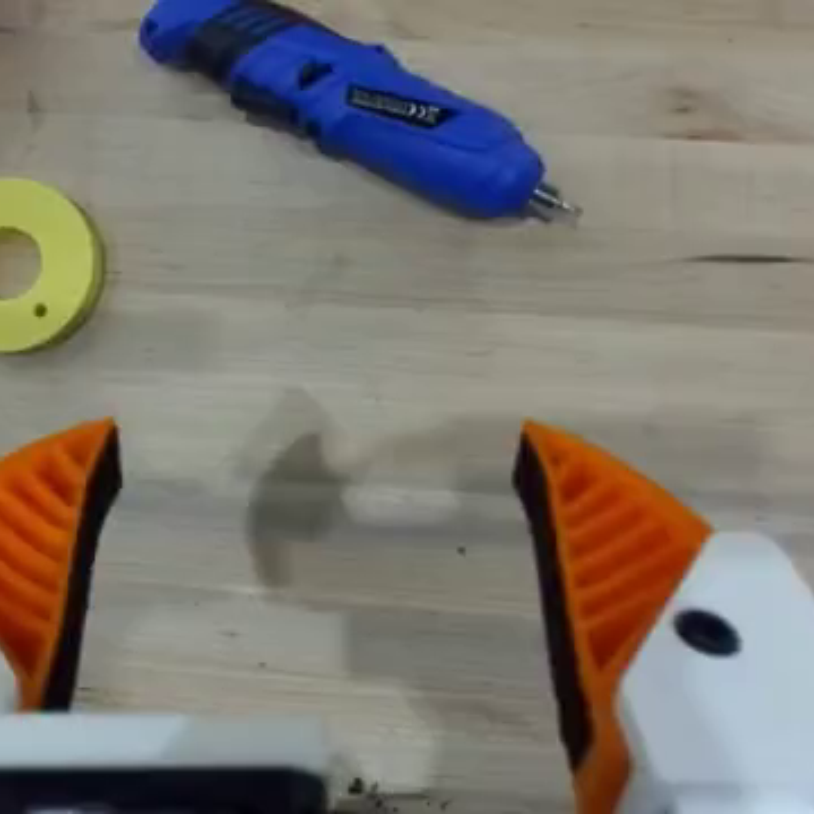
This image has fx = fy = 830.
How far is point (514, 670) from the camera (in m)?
0.39
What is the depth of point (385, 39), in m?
0.42
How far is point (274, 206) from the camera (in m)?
0.42
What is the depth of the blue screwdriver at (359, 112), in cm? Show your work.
Physical size ≈ 5.2 cm
Opposite edges: (337, 157), (390, 55)
Size in the image = √((390 - 337)² + (157 - 55)²) = 115 px
Depth = focal length · physical size / size in the image = 830 · 5.2 / 115 = 37.5 cm
